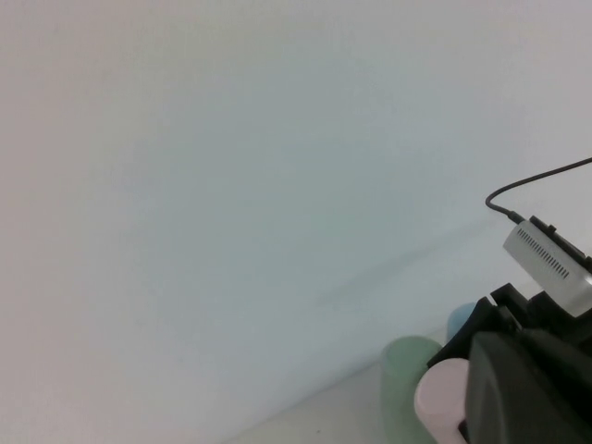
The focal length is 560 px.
From the look of it, pixel (314, 190) is 0.541 meters from the camera.
The direct distance between pixel (528, 156) and pixel (178, 43) works out to 0.431 meters.
Pixel (370, 357) sits 0.717 meters from the camera.
